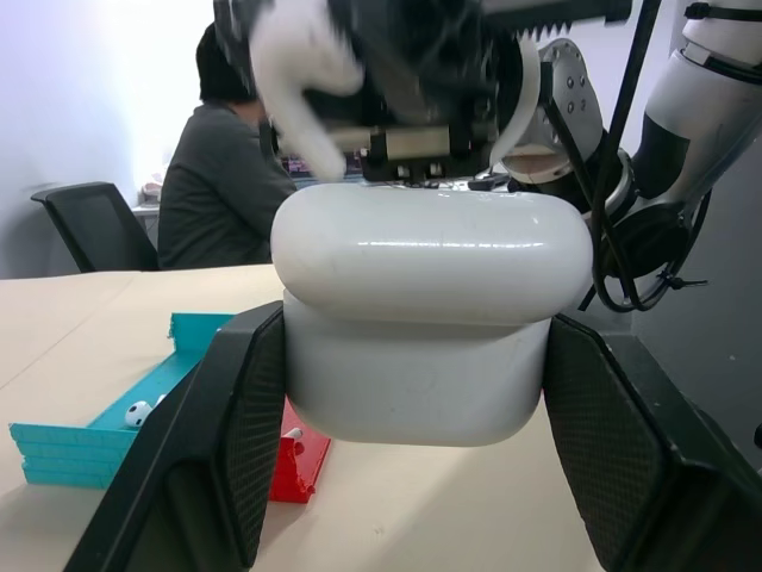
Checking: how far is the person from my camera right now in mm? 925 millimeters
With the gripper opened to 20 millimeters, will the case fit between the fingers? no
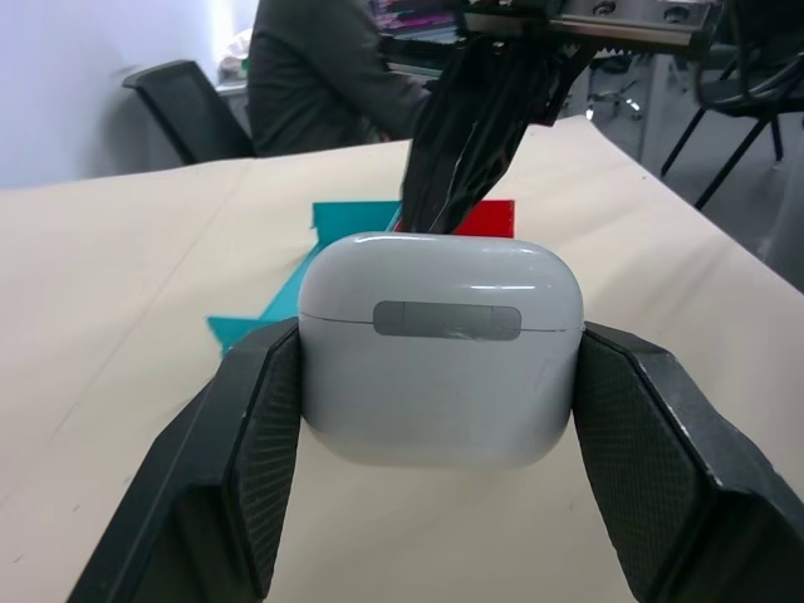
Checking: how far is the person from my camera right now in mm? 901 millimeters
